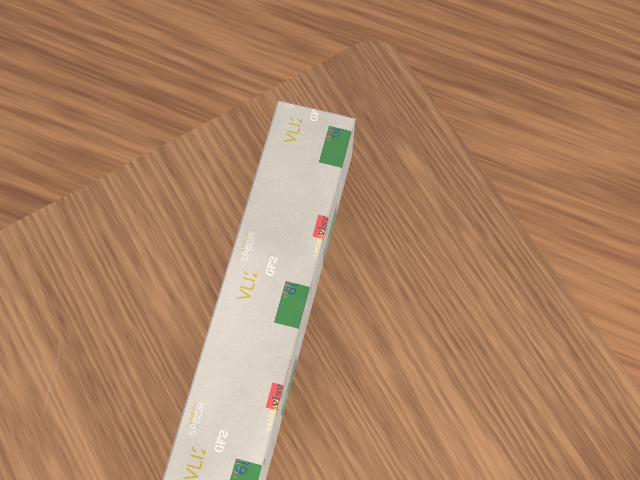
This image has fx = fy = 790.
ok so the point at x=252, y=358 and the point at x=603, y=65, which one is further away from the camera in this shot
Tell me briefly. the point at x=603, y=65
ok so the point at x=270, y=202 and the point at x=206, y=54, which one is further away from the camera in this shot
Tell me briefly. the point at x=206, y=54
Give the depth of the point at x=599, y=409 relative to the camera. Tell me briefly. 382 mm or so.
Could you tell me how far apart the point at x=599, y=409 and the point at x=270, y=202 really are? Tell me briefly. Around 188 mm.
